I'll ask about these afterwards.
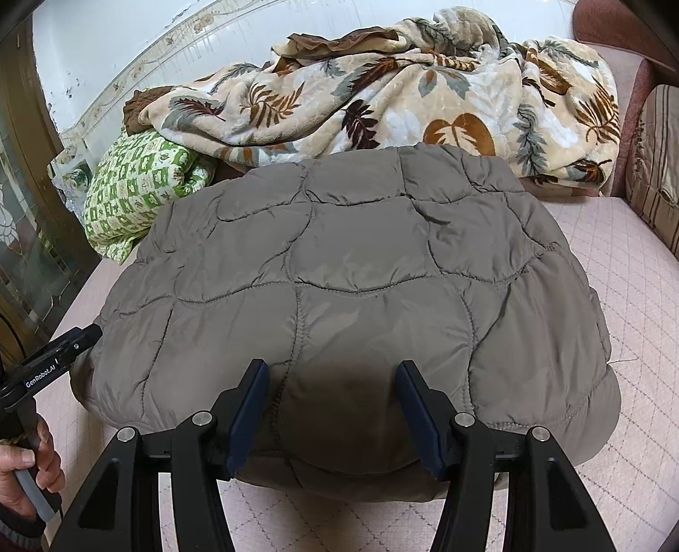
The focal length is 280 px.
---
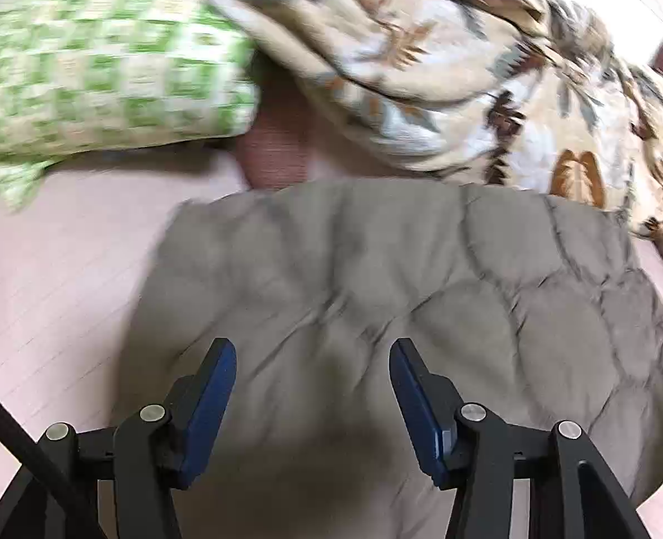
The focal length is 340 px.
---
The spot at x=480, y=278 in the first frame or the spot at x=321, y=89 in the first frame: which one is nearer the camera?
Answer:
Looks like the spot at x=480, y=278 in the first frame.
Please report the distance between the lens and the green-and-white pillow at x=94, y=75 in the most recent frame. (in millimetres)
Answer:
The camera is 230 mm from the green-and-white pillow at x=94, y=75 in the most recent frame.
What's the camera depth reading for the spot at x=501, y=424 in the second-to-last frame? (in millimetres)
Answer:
The spot at x=501, y=424 in the second-to-last frame sits about 99 mm away.
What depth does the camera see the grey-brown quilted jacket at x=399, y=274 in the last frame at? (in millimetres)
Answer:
Depth: 194 mm.
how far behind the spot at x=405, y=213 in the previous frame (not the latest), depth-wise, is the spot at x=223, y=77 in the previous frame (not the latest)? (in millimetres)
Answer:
270 mm, approximately.
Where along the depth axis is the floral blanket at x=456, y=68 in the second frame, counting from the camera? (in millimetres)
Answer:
About 333 mm.
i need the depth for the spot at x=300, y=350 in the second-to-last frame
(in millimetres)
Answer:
It's about 132 mm away.
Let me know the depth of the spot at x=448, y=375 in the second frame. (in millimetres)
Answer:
About 158 mm.
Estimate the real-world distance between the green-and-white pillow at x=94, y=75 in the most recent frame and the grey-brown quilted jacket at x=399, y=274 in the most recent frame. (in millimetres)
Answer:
It comes to 327 mm.
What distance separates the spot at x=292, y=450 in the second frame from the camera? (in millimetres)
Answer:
138 mm from the camera.
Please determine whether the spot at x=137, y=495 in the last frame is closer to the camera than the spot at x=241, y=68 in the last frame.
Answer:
yes
